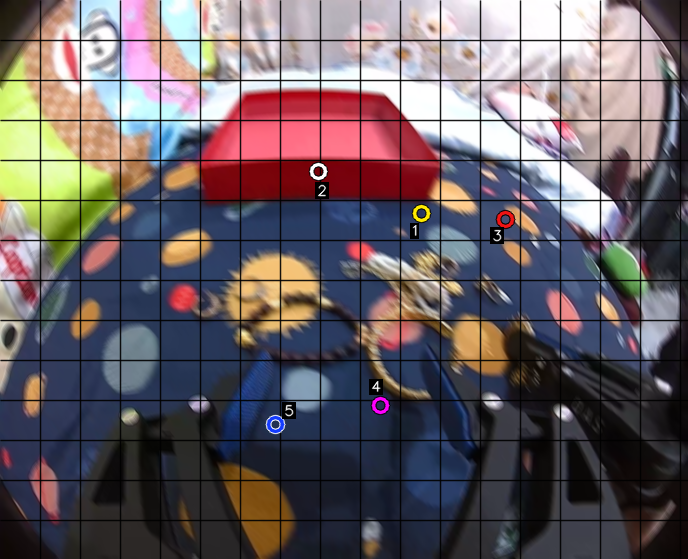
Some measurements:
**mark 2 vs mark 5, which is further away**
mark 2

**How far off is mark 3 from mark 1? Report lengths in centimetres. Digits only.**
12.3

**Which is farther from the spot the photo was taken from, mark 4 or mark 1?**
mark 1

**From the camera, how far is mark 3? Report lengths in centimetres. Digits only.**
27.7

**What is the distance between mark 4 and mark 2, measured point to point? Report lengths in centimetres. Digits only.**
19.7

